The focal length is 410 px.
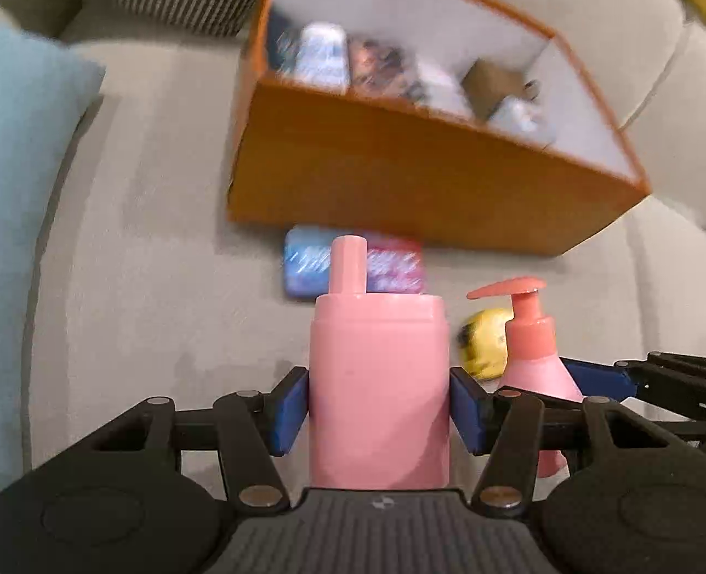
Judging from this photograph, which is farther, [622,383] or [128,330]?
[128,330]

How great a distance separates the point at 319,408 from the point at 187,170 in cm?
20.3

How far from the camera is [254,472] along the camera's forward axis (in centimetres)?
6.8

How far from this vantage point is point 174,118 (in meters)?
0.26

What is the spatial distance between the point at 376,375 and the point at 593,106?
1.079 feet

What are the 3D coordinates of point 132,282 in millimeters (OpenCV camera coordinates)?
(-133, -2, 220)

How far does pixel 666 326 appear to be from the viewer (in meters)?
0.40

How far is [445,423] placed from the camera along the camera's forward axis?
0.406ft

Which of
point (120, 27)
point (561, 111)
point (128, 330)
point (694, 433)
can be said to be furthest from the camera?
point (561, 111)

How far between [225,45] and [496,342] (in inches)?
12.73

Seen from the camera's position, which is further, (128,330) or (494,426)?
(128,330)

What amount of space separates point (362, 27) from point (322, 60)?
61mm

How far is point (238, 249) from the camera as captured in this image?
0.816 feet

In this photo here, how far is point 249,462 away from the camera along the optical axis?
0.235 ft

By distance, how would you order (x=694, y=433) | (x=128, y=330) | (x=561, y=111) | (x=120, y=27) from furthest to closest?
(x=561, y=111) > (x=120, y=27) > (x=128, y=330) > (x=694, y=433)

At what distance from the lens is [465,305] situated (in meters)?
0.29

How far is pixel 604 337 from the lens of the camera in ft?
1.12

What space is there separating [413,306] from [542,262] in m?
0.27

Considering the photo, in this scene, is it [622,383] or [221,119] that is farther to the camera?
[221,119]

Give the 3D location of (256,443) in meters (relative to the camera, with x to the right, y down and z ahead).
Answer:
(-0.020, 0.032, 0.078)

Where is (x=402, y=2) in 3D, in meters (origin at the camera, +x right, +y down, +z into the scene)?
(0.038, -0.245, 0.288)

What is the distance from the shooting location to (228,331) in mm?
231

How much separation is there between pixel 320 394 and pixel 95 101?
28.5 cm
